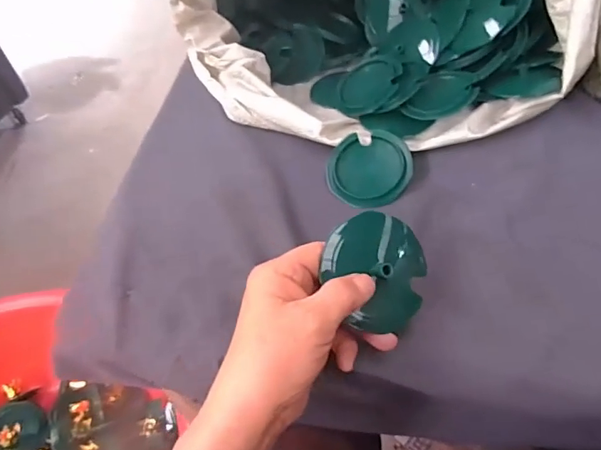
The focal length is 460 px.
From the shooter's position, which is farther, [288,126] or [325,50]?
[325,50]

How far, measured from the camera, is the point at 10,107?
1.376m

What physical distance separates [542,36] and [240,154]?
0.316m

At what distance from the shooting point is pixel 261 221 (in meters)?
0.400

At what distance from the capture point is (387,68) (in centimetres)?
45.8

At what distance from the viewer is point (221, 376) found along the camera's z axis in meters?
0.261

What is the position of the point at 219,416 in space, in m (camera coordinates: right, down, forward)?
(-0.042, 0.101, 0.252)

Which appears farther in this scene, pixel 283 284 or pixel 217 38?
pixel 217 38

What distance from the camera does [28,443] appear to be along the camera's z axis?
0.756 metres

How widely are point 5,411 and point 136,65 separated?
108.2 centimetres

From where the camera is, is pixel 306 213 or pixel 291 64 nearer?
pixel 306 213

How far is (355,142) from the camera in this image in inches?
16.94

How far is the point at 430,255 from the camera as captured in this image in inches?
14.24

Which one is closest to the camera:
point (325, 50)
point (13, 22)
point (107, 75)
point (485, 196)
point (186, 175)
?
point (485, 196)

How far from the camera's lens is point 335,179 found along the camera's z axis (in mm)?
420

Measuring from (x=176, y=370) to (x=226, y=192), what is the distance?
0.523 ft

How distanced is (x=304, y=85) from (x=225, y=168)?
154 millimetres

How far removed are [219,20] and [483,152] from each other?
293 millimetres

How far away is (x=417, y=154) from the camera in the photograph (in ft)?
1.413

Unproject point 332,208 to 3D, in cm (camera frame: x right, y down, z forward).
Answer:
(2.9, -1.4, 40.7)

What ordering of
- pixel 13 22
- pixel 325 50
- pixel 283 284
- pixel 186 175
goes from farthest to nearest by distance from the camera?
pixel 13 22 → pixel 325 50 → pixel 186 175 → pixel 283 284

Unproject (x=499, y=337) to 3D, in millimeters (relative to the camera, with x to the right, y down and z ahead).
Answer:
(139, 79, 320)

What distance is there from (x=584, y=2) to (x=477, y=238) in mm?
225
